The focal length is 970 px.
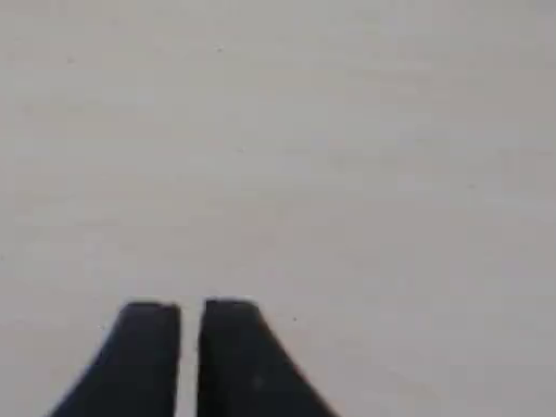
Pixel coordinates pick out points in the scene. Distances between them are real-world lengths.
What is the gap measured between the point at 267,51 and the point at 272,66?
1.7cm

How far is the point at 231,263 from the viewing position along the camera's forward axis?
1.280ft

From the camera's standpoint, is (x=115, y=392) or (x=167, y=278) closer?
(x=115, y=392)

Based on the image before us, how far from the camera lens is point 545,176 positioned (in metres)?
0.468

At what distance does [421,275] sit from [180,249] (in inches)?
3.82

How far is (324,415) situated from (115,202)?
0.331 m

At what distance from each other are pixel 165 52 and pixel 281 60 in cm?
6.3

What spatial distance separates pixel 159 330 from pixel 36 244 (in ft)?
0.952

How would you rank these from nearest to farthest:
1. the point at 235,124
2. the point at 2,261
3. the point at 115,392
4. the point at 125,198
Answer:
1. the point at 115,392
2. the point at 2,261
3. the point at 125,198
4. the point at 235,124

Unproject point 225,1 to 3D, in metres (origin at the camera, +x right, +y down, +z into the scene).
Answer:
(-0.031, -0.124, 0.579)

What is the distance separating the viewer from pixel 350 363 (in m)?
0.356

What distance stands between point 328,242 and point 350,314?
0.139 feet

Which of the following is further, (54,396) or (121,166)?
(121,166)

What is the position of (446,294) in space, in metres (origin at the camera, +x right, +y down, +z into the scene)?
(0.066, 0.034, 0.393)

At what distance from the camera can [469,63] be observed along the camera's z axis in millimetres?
550

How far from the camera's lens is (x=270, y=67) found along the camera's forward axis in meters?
0.520

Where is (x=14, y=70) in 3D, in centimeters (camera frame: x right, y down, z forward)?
(-13.5, -7.1, 48.7)

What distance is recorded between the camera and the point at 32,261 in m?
0.376

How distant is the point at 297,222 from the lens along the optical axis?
417 mm

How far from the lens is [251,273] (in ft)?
1.270

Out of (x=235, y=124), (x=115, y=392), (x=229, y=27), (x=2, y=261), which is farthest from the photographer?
(x=229, y=27)

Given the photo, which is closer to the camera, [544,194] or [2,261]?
[2,261]

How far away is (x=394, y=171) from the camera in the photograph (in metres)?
0.458
